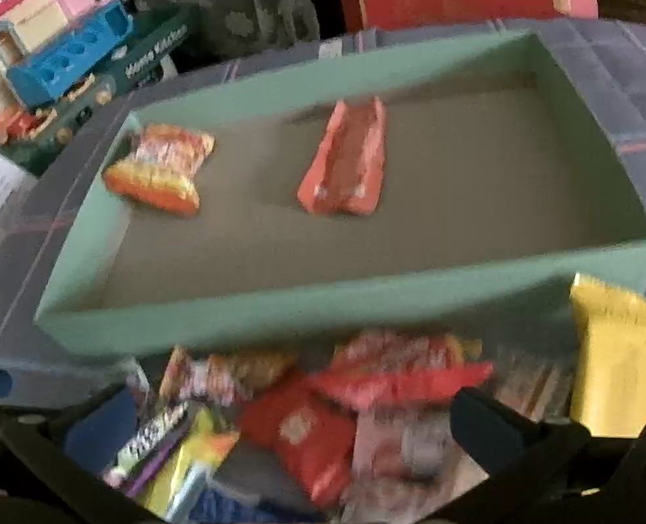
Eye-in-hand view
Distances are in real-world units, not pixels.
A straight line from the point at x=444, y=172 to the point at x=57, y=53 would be 80.5 cm long.
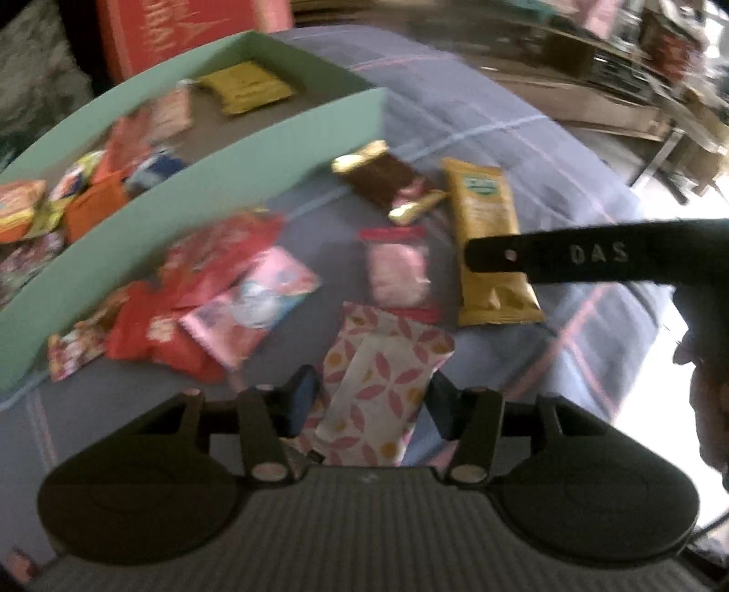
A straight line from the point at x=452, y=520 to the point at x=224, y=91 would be 35.8 cm long.
